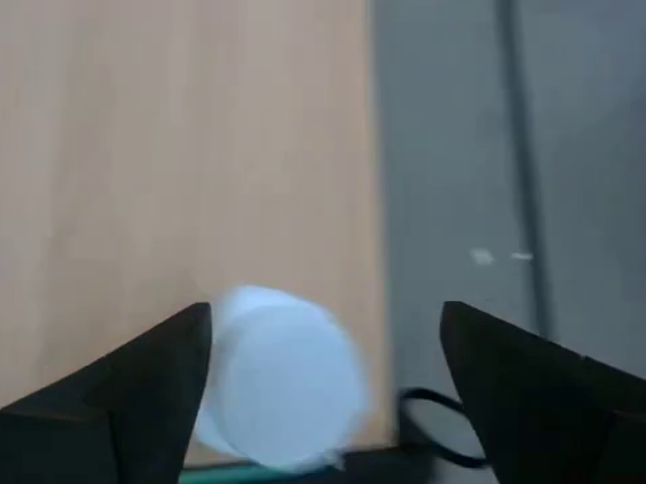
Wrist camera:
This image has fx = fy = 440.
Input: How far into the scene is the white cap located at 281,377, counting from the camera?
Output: 4.2 inches
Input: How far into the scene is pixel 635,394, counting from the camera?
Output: 2.6 inches
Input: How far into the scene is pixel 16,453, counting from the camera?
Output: 1.5 inches
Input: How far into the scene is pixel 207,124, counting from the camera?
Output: 7.8 inches
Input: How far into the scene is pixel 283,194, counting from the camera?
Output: 8.1 inches
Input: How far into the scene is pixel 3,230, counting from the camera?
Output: 6.2 inches
